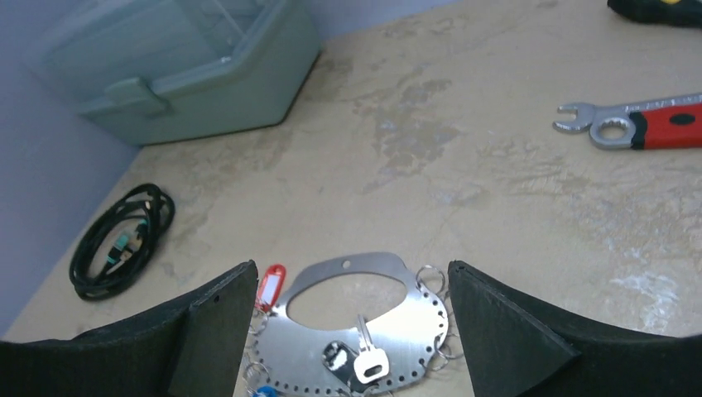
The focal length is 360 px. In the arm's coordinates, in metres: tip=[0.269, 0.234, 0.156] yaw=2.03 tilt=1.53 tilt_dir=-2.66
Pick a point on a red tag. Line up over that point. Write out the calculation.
Red tag: at (274, 277)
Where the gripper would land: (446, 361)
Error right in the picture ≈ -0.155 m
Error up in the picture ≈ 0.098 m
Picture right, in the arm's axes = (cos(yaw), sin(yaw)) = (cos(2.03), sin(2.03)) = (-0.443, 0.896)
Picture up, in the arm's axes = (-sin(yaw), cos(yaw)) = (-0.896, -0.443)
Move = error right * picture right + error up * picture up = -0.155 * (-0.443, 0.896) + 0.098 * (-0.896, -0.443) = (-0.019, -0.182) m
Goal = tip + move = (0.269, 0.234) + (-0.019, -0.182) = (0.250, 0.052) m
Distance to move = sqrt((-0.019)^2 + (-0.182)^2) = 0.183 m
Lined up before the move (within 0.02 m)? 0.183 >= 0.02, so no
